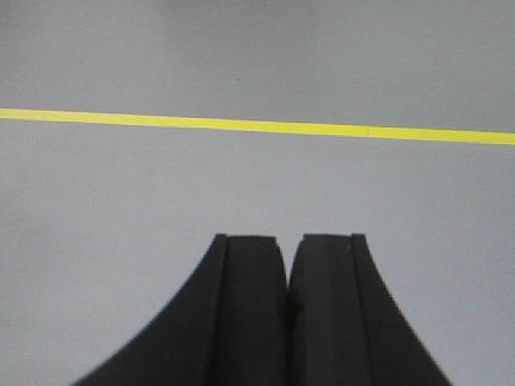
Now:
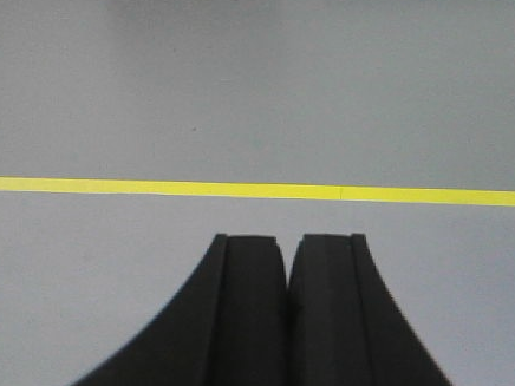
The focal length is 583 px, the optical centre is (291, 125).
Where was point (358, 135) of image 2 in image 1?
[384, 87]
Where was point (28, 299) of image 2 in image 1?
[103, 202]
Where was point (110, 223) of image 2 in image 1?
[168, 149]
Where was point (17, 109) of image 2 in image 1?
[83, 60]
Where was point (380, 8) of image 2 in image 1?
out of view
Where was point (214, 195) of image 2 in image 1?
[256, 130]
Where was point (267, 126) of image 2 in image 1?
[303, 78]
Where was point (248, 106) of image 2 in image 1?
[286, 62]
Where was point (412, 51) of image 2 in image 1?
[437, 19]
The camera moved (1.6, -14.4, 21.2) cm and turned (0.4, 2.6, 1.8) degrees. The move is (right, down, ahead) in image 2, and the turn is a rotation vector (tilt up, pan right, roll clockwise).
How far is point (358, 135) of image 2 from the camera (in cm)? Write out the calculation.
In image 1: (384, 87)
Lens distortion: small
Without the rotation = (384, 87) rotated by (-0.4, -2.6, -1.8) degrees = (356, 89)
Shift in y = 89 - 135 = -46 px
Pixels from centre = 89 - 125 = -36 px
Depth = (focal length · move down - pixels from centre · move ahead) / shift = (583 · (-14.4) - (-36) · 21.2) / (-46) = (-8395.2 - (-763.2)) / (-46) = -7632 / (-46) = 165.9 cm
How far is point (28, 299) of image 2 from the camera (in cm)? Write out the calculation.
In image 1: (103, 202)
Lens distortion: small
Without the rotation = (103, 202) rotated by (-0.4, -2.6, -1.8) degrees = (76, 214)
Shift in y = 214 - 299 = -85 px
Pixels from centre = 214 - 125 = 89 px
Depth = (focal length · move down - pixels from centre · move ahead) / shift = (583 · (-14.4) - 89 · 21.2) / (-85) = (-8395.2 - 1886.8) / (-85) = -10282 / (-85) = 121.0 cm
